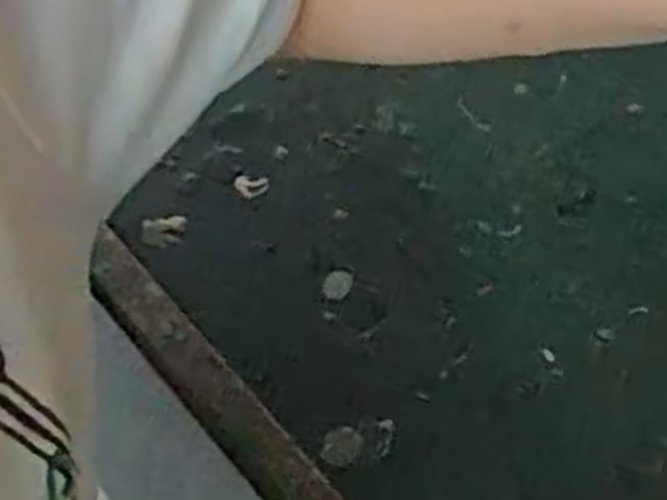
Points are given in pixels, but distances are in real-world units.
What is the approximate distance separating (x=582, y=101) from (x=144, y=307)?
0.800 feet

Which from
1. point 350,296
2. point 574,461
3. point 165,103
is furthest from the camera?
point 350,296

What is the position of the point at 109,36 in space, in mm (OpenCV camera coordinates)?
(-60, -59, 308)

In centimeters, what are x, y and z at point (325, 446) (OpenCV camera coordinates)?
(-0.2, 8.9, 46.9)

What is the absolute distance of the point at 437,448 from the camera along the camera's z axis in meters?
0.47

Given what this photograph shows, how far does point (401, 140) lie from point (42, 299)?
28.6cm

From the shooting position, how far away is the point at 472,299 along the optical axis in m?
0.49

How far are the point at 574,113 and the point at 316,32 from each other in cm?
16.9

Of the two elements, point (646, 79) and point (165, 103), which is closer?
point (165, 103)

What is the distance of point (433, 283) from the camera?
0.50m

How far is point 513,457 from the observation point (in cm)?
45.7

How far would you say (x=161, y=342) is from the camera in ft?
1.63

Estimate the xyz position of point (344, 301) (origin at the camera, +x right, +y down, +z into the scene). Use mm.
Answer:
(7, 25, 503)

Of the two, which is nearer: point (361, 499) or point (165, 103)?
point (165, 103)

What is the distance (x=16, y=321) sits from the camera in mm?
279

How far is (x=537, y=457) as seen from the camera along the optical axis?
1.495ft

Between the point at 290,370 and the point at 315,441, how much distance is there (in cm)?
3.7

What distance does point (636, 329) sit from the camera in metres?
0.47

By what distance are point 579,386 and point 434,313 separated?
0.256 feet

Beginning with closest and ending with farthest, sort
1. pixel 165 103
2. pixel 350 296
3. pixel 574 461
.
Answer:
pixel 165 103, pixel 574 461, pixel 350 296

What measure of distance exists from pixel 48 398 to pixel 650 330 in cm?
29.1

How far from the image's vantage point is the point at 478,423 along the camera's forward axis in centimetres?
46.7

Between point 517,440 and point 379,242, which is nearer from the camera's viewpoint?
point 517,440
